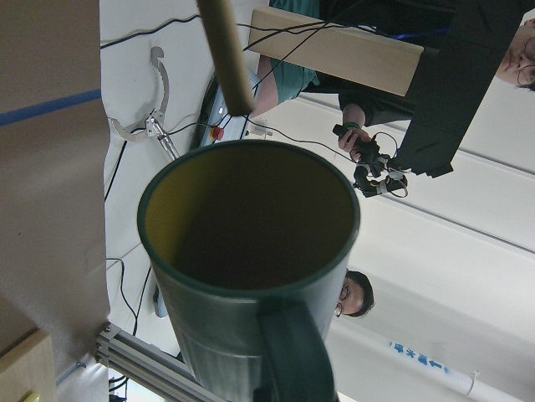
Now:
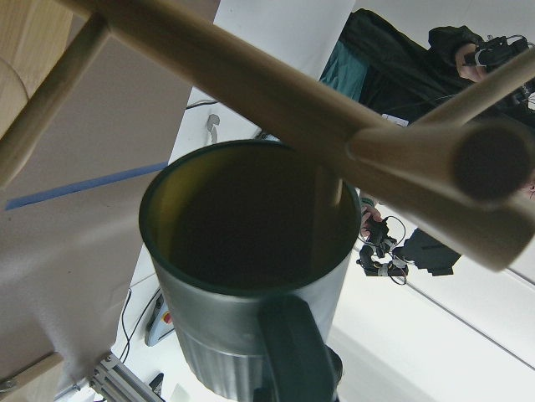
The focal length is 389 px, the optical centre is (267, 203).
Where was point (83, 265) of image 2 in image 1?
[34, 224]
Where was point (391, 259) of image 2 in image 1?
[387, 173]
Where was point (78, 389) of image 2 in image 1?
[84, 366]
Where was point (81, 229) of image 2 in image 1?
[14, 178]
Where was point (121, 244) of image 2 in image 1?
[76, 196]
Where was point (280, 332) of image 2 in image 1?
on the gripper
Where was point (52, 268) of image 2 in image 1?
out of view
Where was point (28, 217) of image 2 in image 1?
out of view
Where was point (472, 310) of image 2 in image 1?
[481, 217]
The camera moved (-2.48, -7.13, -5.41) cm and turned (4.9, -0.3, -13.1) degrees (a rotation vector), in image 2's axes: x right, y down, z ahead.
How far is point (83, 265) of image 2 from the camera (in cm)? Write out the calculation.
In image 1: (34, 224)
Lens distortion: small
With the camera's turn undone = (34, 224) rotated by (-4.9, 0.3, 13.1) degrees = (34, 204)
Shift in y = 204 − 265 = -61 px
Pixels from centre = 204 − 203 = 1 px
Depth = (focal length × move down − pixels from centre × move ahead) ÷ shift = (389 × (-7.13) − 1 × (-5.41)) ÷ (-61) = (-2773.57 − (-5.41)) ÷ (-61) = -2768.16 ÷ (-61) = 45.4 cm
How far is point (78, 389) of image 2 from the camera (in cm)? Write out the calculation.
In image 1: (84, 366)
Lens distortion: small
With the camera's turn undone = (84, 366) rotated by (-4.9, 0.3, 13.1) degrees = (43, 358)
Shift in x = 43 − 78 = -35 px
Pixels from centre = 43 − 267 = -224 px
Depth = (focal length × move right − pixels from centre × move ahead) ÷ shift = (389 × (-2.48) − (-224) × (-5.41)) ÷ (-35) = (-964.72 − 1211.84) ÷ (-35) = -2176.56 ÷ (-35) = 62.2 cm
